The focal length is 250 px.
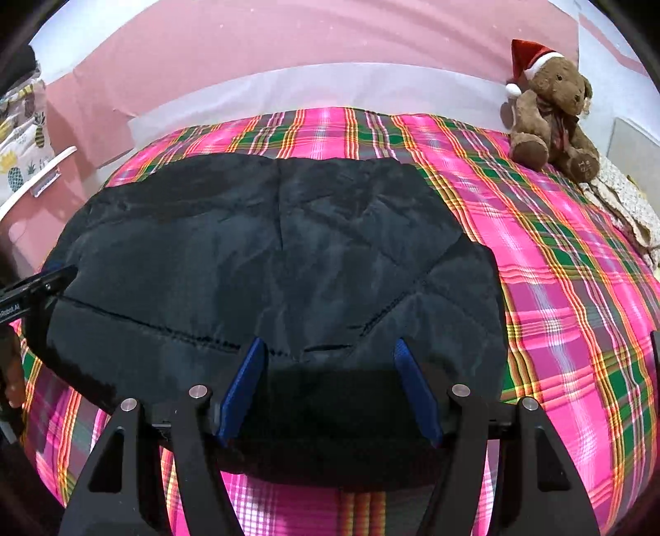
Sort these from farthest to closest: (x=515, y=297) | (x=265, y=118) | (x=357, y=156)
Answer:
(x=265, y=118) > (x=357, y=156) > (x=515, y=297)

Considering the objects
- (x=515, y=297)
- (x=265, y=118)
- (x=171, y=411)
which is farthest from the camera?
(x=265, y=118)

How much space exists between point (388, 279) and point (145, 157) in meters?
0.797

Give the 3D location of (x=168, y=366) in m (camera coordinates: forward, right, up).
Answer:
(0.108, -0.083, -0.047)

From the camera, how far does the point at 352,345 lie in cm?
12.0

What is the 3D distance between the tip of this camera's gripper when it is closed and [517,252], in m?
0.278

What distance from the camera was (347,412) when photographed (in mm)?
103

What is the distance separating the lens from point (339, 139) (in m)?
0.499

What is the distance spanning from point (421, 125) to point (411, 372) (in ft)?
2.304

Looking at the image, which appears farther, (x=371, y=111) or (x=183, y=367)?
(x=371, y=111)

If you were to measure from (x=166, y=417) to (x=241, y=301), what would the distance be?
0.077 m

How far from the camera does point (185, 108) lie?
0.637 meters

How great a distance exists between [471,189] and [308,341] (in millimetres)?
394

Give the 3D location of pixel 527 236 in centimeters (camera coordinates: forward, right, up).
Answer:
(27.5, 28.3, 5.6)

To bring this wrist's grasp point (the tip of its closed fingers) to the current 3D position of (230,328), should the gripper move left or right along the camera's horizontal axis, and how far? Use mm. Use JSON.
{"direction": "left", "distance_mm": 51}

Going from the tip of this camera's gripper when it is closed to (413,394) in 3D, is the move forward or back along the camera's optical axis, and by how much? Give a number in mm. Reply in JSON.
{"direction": "back", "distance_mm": 46}

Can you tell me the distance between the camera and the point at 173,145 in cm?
57.6

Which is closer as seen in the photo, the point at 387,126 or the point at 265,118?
the point at 387,126

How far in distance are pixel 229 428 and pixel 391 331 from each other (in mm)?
88

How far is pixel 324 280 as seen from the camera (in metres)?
0.135

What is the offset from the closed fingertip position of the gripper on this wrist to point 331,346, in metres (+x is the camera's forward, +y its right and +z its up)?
(-0.010, 0.001, 0.003)

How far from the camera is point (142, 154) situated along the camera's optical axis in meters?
0.579

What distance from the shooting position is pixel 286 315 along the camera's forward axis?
127 millimetres

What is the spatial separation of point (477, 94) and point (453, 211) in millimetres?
617

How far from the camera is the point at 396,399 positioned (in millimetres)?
105

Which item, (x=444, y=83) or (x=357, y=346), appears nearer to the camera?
(x=357, y=346)

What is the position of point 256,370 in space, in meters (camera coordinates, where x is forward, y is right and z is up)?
(0.097, -0.029, -0.038)
